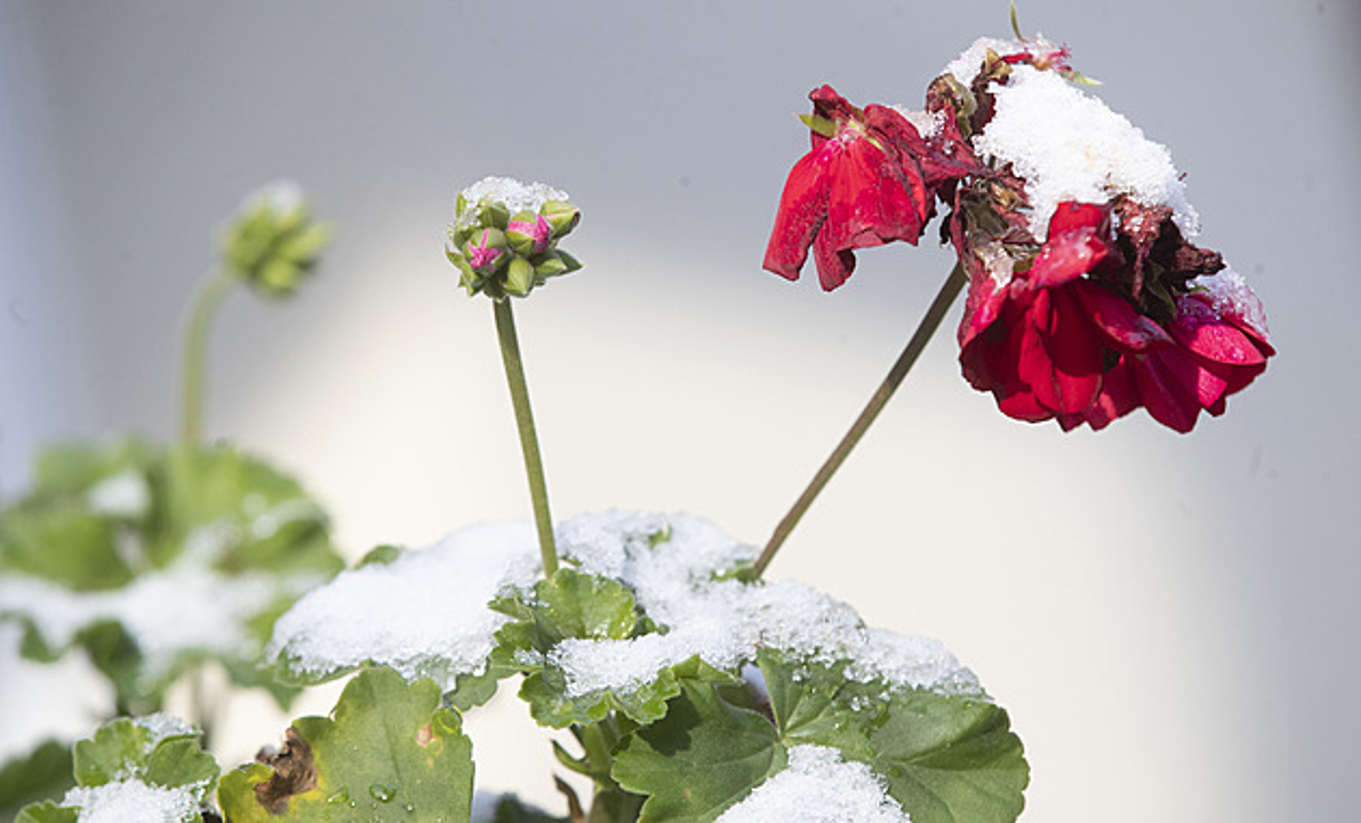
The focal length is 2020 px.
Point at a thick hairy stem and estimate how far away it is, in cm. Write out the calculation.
Location: (526, 433)
Opposite edges: (502, 301), (551, 573)
Size in pixels = √((551 - 502)² + (573 - 301)²) = 276 px
Physical size ≈ 6.0 cm
Distance from the camera = focal length × physical size / size in pixels = 2020 × 6.0 / 276 = 43.9 cm
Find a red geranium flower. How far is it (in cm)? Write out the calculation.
Location: (1107, 333)
Opposite edges: (964, 318), (1273, 351)
Size in pixels = √((1273 - 964)² + (351 - 318)²) = 311 px
Physical size ≈ 6.2 cm
Distance from the camera = focal length × physical size / size in pixels = 2020 × 6.2 / 311 = 40.3 cm
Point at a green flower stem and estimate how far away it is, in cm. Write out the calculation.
Location: (867, 413)
Opposite edges: (757, 573), (962, 268)
Size in pixels = √((962 - 757)² + (573 - 268)²) = 367 px
Physical size ≈ 7.9 cm
Distance from the camera = focal length × physical size / size in pixels = 2020 × 7.9 / 367 = 43.5 cm
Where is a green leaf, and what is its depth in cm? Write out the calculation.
Location: (584, 623)
Opposite edges: (500, 599), (653, 720)
Size in pixels = √((653 - 500)² + (720 - 599)²) = 195 px
Physical size ≈ 4.3 cm
Distance from the camera = focal length × physical size / size in pixels = 2020 × 4.3 / 195 = 44.5 cm
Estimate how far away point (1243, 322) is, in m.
0.412
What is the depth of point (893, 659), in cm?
45.5
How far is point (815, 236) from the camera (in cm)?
42.4
